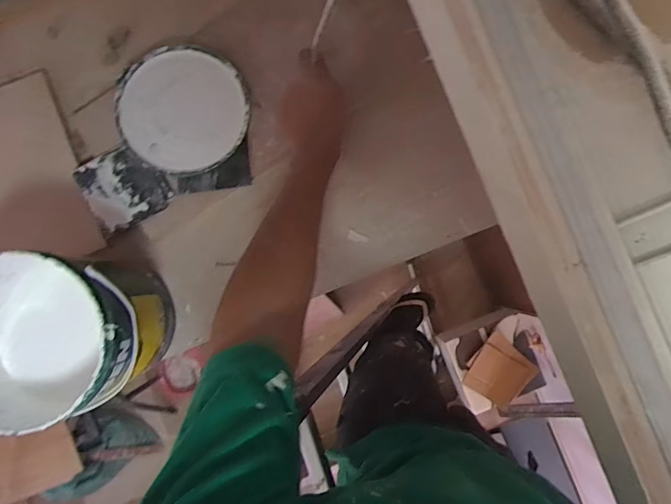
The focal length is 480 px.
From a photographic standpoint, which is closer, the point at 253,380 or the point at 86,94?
the point at 253,380

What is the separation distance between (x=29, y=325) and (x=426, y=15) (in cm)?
49.5

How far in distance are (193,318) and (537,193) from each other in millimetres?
432

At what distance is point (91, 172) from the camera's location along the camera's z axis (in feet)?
1.913

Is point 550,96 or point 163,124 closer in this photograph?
point 550,96

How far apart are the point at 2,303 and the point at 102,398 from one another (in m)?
0.129

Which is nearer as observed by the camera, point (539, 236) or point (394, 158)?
point (539, 236)

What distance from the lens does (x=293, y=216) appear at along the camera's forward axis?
49.2cm

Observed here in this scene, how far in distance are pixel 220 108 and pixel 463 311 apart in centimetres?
201.5

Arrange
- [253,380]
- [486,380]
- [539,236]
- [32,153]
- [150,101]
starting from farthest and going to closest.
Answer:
[486,380] → [32,153] → [150,101] → [539,236] → [253,380]

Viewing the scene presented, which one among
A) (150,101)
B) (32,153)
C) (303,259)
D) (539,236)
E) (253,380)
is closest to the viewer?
(253,380)

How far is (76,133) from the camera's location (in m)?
0.598

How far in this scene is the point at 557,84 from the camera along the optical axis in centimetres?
44.7

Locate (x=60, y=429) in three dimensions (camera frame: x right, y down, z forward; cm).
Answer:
(-74.8, 48.3, 134.1)

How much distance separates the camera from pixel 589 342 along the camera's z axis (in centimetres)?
40.9

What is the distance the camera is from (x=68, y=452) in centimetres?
136.3

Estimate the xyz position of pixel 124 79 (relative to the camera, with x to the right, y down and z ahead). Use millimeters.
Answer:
(-255, -208, 590)

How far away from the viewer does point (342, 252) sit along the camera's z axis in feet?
2.107

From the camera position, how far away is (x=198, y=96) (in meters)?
0.620

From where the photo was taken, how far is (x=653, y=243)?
1.530 feet

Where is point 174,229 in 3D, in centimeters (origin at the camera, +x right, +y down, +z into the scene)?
(-20.3, -2.8, 61.6)

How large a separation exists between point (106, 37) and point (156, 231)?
24.9cm

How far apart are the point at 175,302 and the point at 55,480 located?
1097 mm
